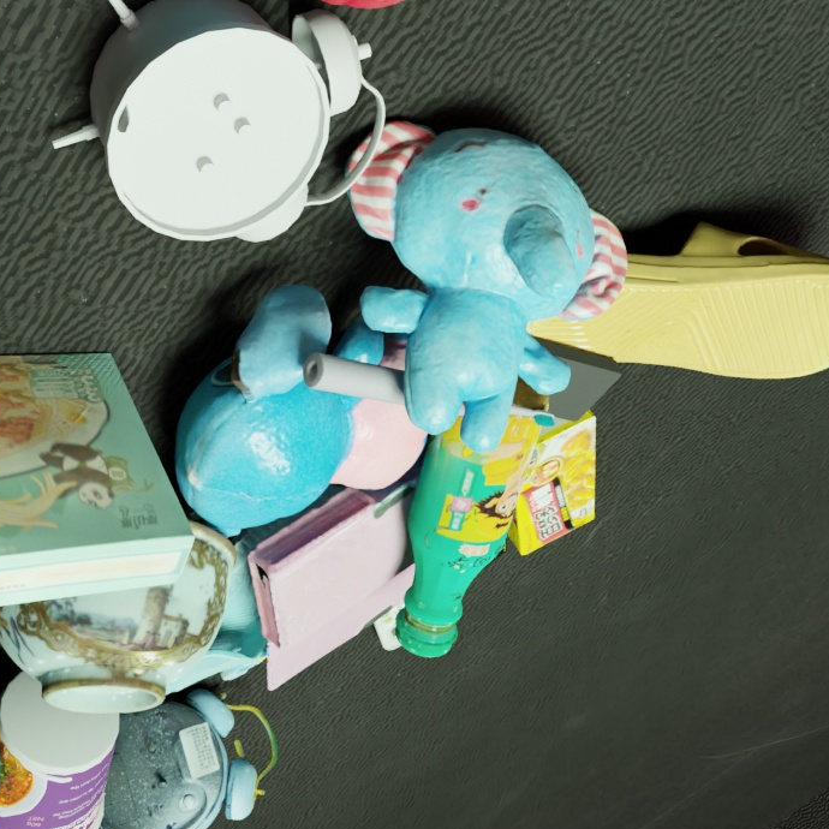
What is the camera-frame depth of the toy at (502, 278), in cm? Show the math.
Edge pixels: (483, 128), (483, 452)
Real size parallel to the image plane ≈ 17.6 cm
Size in pixels = 452 - 128 = 324 px
Focal length ≈ 1100 px
Depth = focal length * real size / size in pixels = 1100 * 17.6 / 324 = 59.8 cm
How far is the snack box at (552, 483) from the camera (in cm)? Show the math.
Edge pixels: (587, 413), (553, 541)
Real size parallel to the image plane ≈ 11.1 cm
Size in pixels = sqrt((587 - 553)^2 + (541 - 413)^2) = 132 px
Depth = focal length * real size / size in pixels = 1100 * 11.1 / 132 = 92.5 cm
